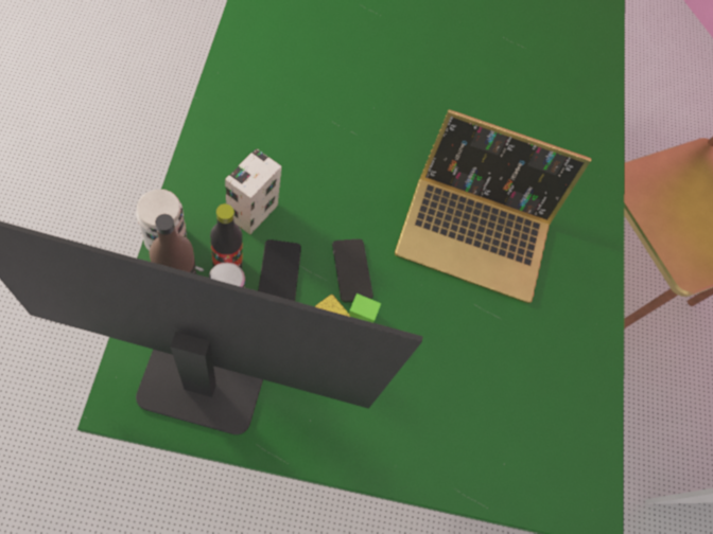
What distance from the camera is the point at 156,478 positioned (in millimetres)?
1930

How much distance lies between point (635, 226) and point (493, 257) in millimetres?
756

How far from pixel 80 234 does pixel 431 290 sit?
1349 mm

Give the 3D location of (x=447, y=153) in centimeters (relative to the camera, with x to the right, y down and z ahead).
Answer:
(19.3, -24.4, 144.9)

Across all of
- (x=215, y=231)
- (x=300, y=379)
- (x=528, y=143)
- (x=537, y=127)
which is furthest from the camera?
(x=537, y=127)

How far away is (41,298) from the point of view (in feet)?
3.348

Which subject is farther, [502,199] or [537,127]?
[537,127]

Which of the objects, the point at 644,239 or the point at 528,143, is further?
the point at 644,239

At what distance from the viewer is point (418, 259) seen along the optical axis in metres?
1.430

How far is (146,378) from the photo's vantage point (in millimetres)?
1238

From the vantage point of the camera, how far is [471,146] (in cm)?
142.4

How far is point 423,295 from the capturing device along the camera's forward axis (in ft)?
4.628

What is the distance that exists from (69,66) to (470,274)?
1.853 m

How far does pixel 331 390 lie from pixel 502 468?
405 millimetres

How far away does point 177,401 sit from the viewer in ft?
4.039

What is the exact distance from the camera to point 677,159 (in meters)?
2.119

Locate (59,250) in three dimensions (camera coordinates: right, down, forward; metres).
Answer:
(-0.372, -0.021, 0.819)
